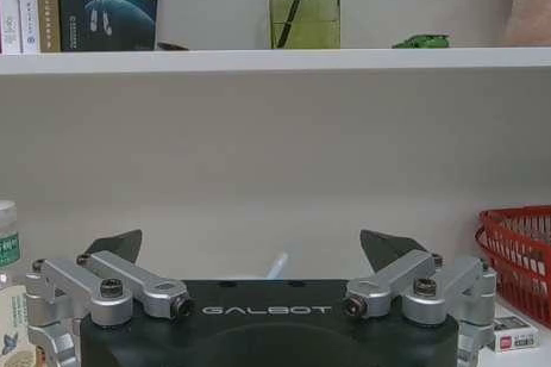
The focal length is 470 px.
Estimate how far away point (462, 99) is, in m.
0.696
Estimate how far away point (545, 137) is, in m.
0.716
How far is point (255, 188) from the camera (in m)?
0.681
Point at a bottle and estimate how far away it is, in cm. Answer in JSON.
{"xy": [314, 29], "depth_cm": 59.7}
